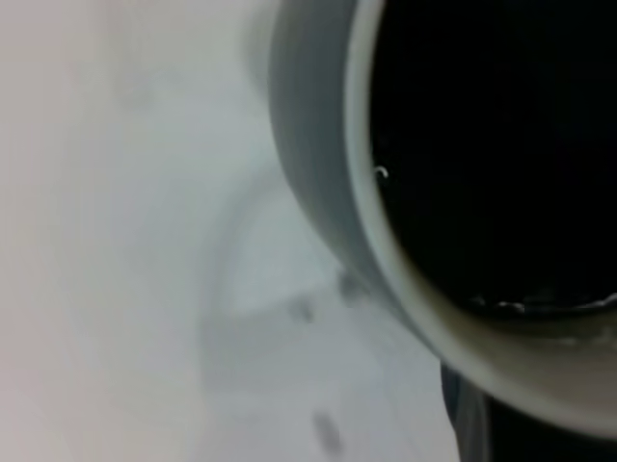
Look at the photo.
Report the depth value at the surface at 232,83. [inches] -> about 6.4 in
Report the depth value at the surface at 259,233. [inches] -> about 6.9 in
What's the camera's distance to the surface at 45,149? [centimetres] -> about 16.3 cm
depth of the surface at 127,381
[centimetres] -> about 18.3 cm
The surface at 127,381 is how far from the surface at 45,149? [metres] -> about 0.074 m
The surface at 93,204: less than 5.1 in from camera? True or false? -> false
